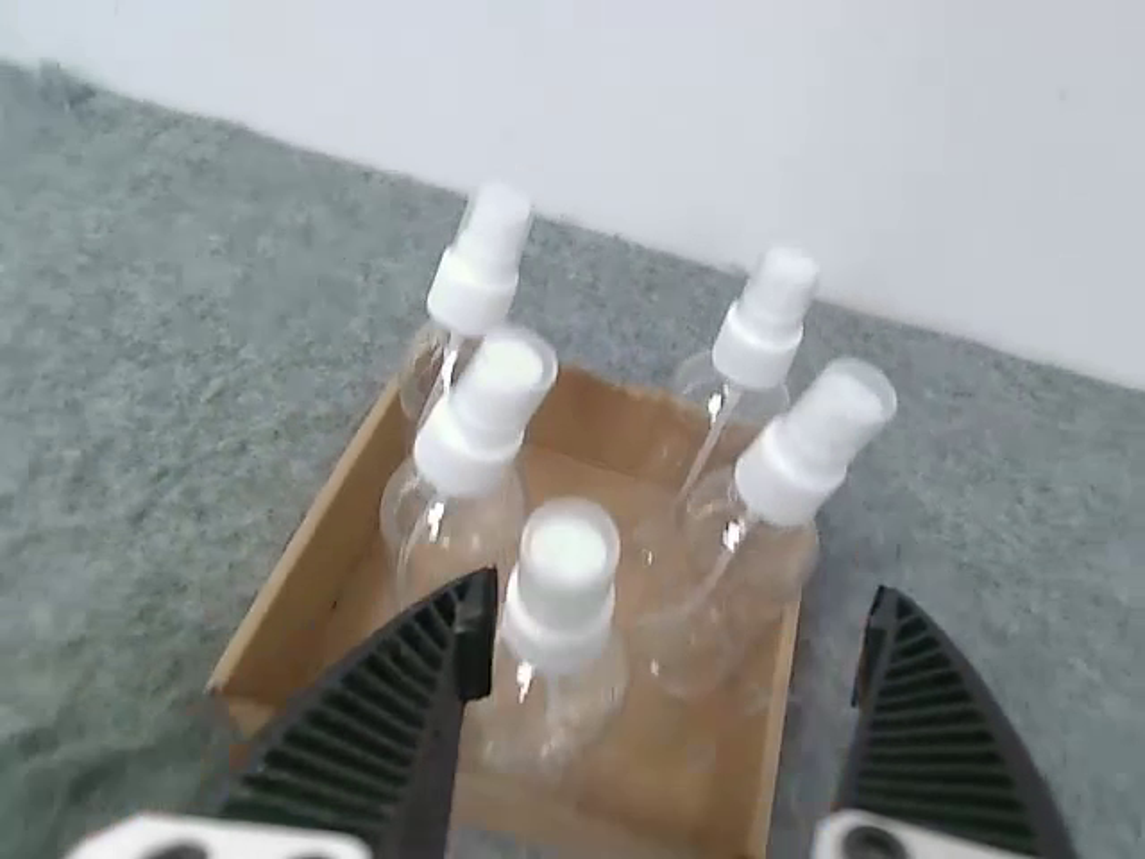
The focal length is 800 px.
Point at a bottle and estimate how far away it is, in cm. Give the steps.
Position in the image: (725, 559)
Edge pixels: (709, 476), (812, 564)
Size in the image = √((812 − 709)² + (564 − 476)²) = 135 px
Physical size ≈ 3.7 cm
Depth = focal length × physical size / size in the image = 800 × 3.7 / 135 = 21.9 cm
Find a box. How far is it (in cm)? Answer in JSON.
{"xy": [677, 782], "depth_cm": 26.8}
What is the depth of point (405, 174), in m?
0.465
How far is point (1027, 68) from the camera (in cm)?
34.2
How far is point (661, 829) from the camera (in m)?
0.260
